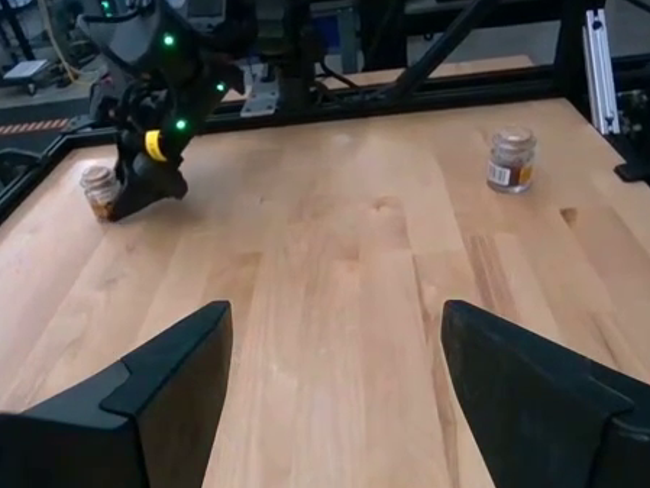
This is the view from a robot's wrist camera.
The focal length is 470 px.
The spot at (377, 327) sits 367 millimeters from the camera.
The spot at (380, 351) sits 350 millimeters from the camera.
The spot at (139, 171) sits 448 millimeters from the camera.
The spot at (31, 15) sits 4200 millimeters from the camera.
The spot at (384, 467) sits 282 millimeters from the camera.
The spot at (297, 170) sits 577 millimeters from the camera.
